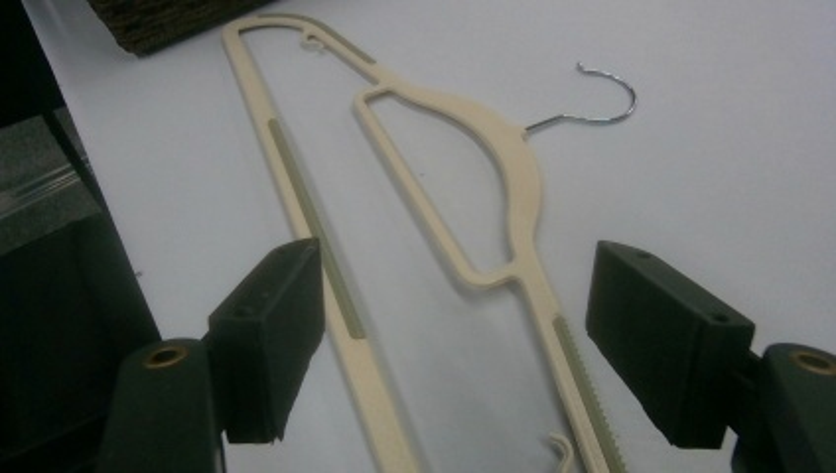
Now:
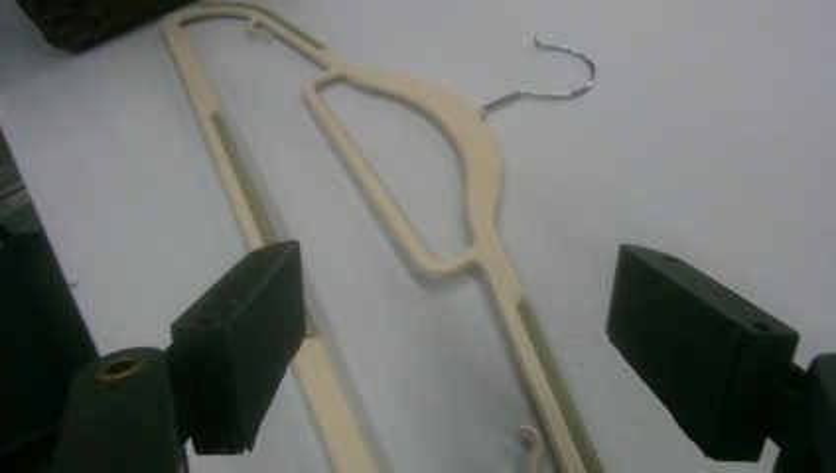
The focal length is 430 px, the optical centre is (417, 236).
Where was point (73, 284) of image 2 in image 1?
[139, 273]
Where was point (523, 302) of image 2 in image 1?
[559, 318]
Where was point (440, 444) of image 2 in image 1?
[476, 446]
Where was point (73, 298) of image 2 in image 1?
[140, 286]
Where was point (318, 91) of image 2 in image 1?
[367, 104]
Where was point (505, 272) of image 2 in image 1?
[543, 289]
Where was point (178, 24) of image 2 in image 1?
[236, 32]
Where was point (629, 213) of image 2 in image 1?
[664, 240]
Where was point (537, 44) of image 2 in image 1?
[579, 69]
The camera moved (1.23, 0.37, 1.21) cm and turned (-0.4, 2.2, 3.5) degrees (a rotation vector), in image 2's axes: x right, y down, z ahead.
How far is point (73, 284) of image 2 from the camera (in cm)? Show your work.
In image 1: (139, 273)
Lens distortion: small
With the camera's turn undone = (139, 273) rotated by (0.4, -2.2, -3.5) degrees = (118, 289)
Parallax in x = 118 - 73 = 45 px
Pixels from centre = 118 - 417 = -299 px
Depth = (focal length * move right - pixels from centre * move ahead) / parallax = (430 * 1.23 - (-299) * 1.21) / 45 = (528.9 - (-361.79)) / 45 = 890.69 / 45 = 19.8 cm
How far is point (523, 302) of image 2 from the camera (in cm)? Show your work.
In image 1: (559, 318)
Lens distortion: small
With the camera's turn undone = (559, 318) rotated by (0.4, -2.2, -3.5) degrees = (545, 306)
Parallax in x = 545 - 523 = 22 px
Pixels from centre = 545 - 417 = 128 px
Depth = (focal length * move right - pixels from centre * move ahead) / parallax = (430 * 1.23 - 128 * 1.21) / 22 = (528.9 - 154.88) / 22 = 374.02 / 22 = 17.0 cm
